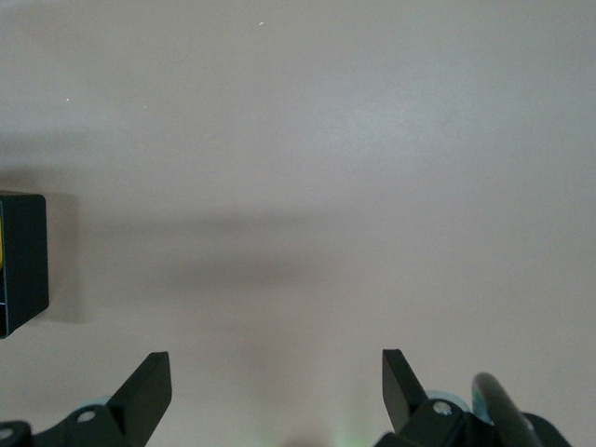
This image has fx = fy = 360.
the box at (20,261) distance from viewpoint: 23.2 inches
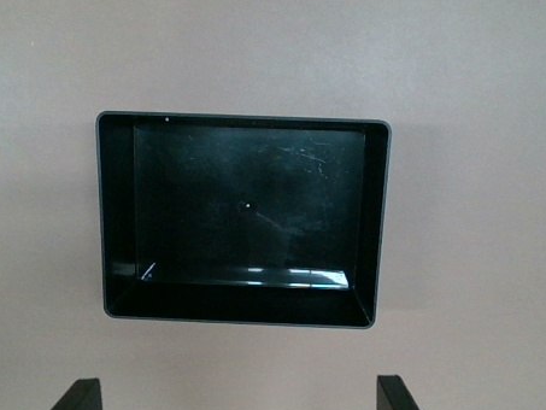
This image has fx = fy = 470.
the black rectangular open-top plastic box at (119,212) distance from viewpoint: 22.0 inches
